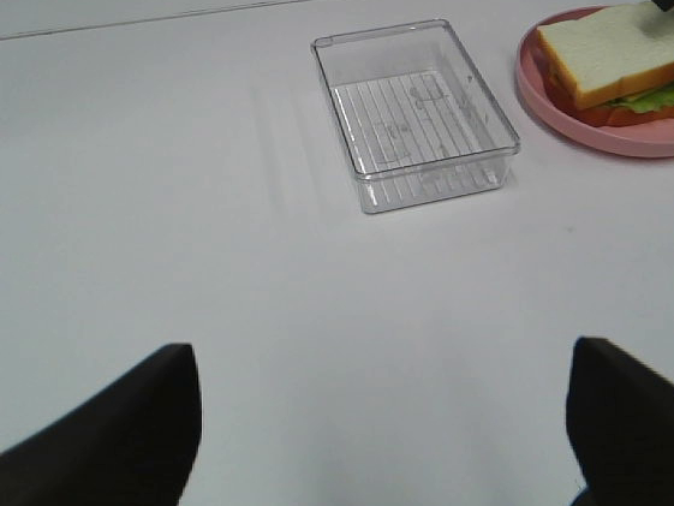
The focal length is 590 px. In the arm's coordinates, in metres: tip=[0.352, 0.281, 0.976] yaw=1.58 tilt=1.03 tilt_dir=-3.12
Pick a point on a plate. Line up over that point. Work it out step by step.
Plate: at (625, 146)
Going straight down, the gripper lands: below the image
Offset right in the image ≈ 0.205 m
Offset up in the image ≈ 0.310 m
Image right, in the arm's axes = (cos(yaw), sin(yaw)) = (cos(1.58), sin(1.58)) = (-0.009, 1.000)
Image up, in the arm's axes = (-sin(yaw), cos(yaw)) = (-1.000, -0.009)
Move = offset right * image right + offset up * image up = 0.205 * (-0.009, 1.000) + 0.310 * (-1.000, -0.009) = (-0.312, 0.202) m
Target = tip + move = (0.352, 0.281) + (-0.312, 0.202) = (0.040, 0.483) m
Length of the move = sqrt((-0.312)^2 + 0.202^2) = 0.372 m
Lined up before the move (within 0.02 m)? 0.372 >= 0.02, so no
